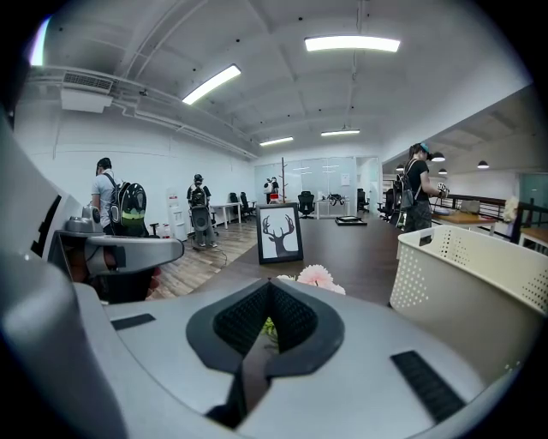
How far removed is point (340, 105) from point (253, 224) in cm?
470.8

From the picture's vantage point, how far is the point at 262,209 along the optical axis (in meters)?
0.462

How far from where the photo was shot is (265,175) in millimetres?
5542

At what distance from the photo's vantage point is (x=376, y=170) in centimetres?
393.1

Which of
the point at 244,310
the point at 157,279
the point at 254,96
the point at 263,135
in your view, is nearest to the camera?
the point at 244,310

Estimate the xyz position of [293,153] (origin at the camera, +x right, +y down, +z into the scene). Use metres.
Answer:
(0.869, -2.524, 4.938)

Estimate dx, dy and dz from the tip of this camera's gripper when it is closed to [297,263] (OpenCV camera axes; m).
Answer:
(0.092, 0.105, 0.303)

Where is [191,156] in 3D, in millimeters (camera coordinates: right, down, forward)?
(-2341, -1730, 3224)

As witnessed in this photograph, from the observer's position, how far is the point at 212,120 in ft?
10.963

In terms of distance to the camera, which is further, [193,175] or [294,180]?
[294,180]

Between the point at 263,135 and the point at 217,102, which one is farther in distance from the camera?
the point at 263,135

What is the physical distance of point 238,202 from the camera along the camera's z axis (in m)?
4.618

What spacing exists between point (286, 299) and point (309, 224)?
873 mm

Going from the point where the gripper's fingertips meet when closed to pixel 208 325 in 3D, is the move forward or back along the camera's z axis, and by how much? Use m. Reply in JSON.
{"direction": "back", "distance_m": 0.061}

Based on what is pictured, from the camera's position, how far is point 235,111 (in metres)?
3.371

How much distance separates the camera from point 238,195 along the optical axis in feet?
16.601

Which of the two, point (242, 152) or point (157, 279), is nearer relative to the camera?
point (157, 279)

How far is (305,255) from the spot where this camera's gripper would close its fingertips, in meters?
0.393

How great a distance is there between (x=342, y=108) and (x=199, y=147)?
4.590 m

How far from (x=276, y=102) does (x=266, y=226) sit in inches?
168.40

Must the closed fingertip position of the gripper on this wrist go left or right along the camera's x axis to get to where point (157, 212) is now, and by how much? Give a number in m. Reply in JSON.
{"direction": "left", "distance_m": 2.680}

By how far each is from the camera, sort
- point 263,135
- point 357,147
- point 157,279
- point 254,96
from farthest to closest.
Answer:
1. point 263,135
2. point 357,147
3. point 254,96
4. point 157,279

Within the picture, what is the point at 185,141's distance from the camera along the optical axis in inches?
117.52

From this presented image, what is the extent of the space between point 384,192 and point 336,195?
2.307 m

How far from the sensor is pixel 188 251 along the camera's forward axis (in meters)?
2.330

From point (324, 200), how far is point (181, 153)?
4358mm

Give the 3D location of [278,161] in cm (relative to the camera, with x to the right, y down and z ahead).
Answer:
(28.8, -229.8, 523.3)
